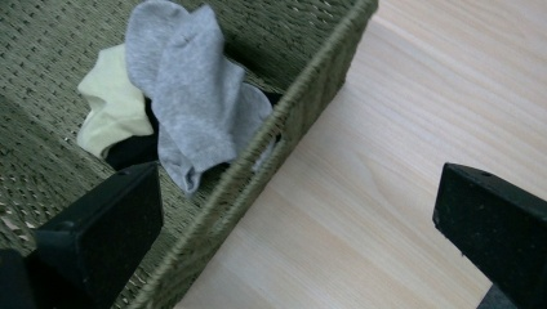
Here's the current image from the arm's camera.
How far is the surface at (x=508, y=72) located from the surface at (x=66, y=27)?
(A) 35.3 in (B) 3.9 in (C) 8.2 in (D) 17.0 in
D
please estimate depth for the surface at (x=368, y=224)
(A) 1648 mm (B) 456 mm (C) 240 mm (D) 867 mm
C
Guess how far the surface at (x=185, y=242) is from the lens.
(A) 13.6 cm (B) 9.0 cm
A
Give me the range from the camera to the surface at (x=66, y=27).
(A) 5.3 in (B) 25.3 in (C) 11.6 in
C
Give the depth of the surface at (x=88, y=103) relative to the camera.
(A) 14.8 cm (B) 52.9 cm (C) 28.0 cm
C
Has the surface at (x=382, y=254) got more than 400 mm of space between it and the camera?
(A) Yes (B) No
B
